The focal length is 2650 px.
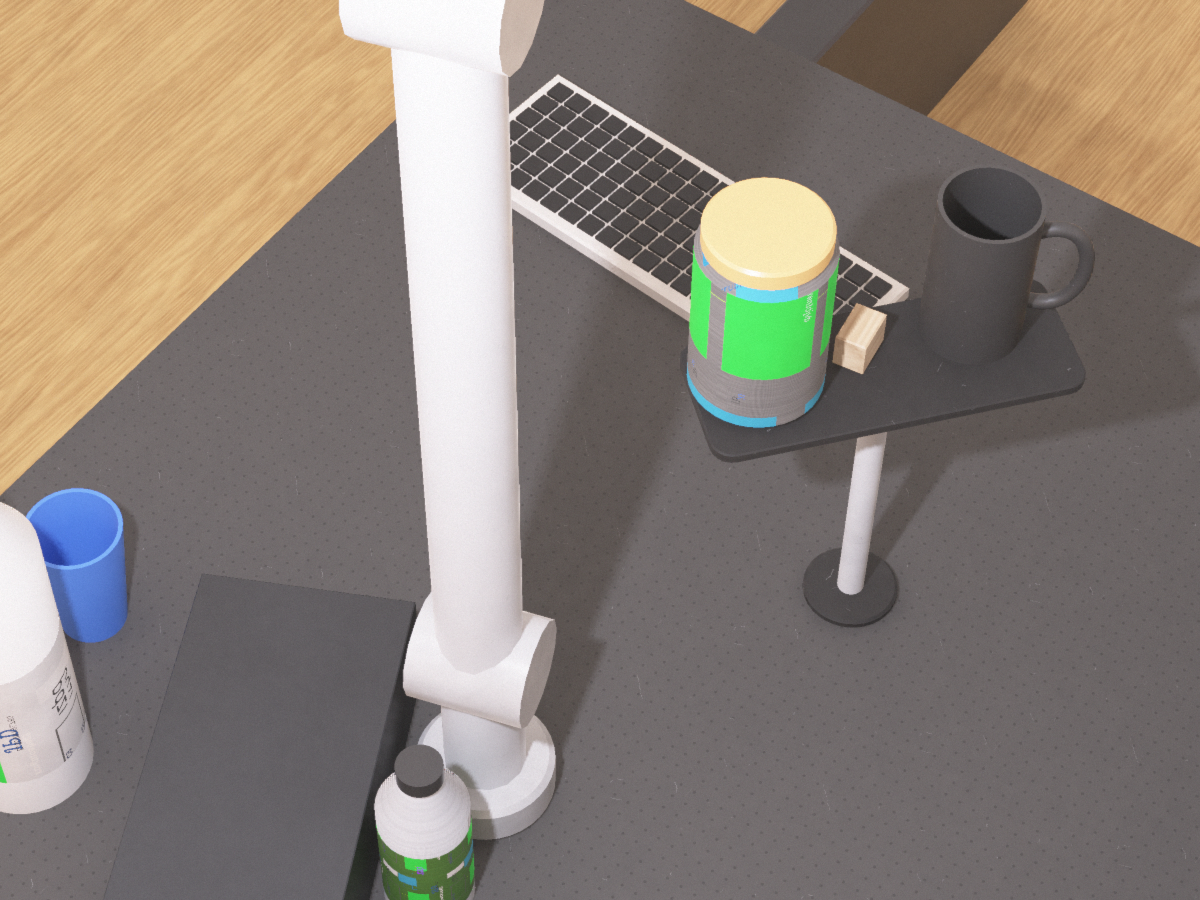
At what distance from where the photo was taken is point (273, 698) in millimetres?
1712

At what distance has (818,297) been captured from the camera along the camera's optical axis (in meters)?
1.56

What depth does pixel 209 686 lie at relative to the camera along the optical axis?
67.59 inches

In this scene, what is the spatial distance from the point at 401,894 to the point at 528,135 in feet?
2.29

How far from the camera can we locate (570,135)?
213.1 centimetres

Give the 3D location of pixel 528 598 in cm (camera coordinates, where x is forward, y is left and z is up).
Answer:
(187.5, 5.1, -10.5)

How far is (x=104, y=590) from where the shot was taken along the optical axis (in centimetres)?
179.9

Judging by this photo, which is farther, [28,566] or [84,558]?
[84,558]

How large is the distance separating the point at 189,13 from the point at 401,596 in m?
1.59

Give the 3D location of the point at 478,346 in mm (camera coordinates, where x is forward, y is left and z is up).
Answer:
(1381, 63, 54)

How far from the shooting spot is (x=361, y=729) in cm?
169.8

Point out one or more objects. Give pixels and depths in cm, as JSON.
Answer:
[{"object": "bottle", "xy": [425, 830], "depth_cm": 162.6}, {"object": "cup", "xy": [77, 542], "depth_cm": 183.6}]

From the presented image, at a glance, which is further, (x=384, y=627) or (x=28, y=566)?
(x=384, y=627)

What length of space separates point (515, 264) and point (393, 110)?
3.807 feet

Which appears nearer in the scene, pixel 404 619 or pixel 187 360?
pixel 404 619

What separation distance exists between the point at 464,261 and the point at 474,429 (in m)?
0.14

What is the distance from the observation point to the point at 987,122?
3181mm

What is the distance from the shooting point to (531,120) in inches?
84.30
